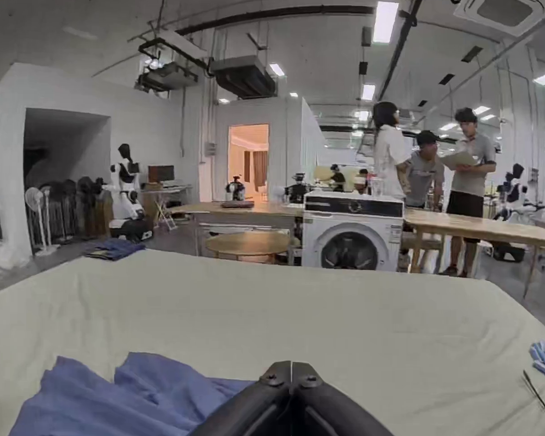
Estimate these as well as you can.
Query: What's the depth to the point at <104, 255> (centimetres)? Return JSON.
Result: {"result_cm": 106.1}
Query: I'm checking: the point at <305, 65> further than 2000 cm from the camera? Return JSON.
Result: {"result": false}
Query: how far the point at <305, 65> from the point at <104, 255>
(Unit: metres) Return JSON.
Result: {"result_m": 9.196}
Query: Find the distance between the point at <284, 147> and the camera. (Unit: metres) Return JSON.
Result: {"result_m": 6.403}
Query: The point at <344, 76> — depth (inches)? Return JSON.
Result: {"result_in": 326.9}
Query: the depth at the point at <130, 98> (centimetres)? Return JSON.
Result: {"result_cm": 476.6}
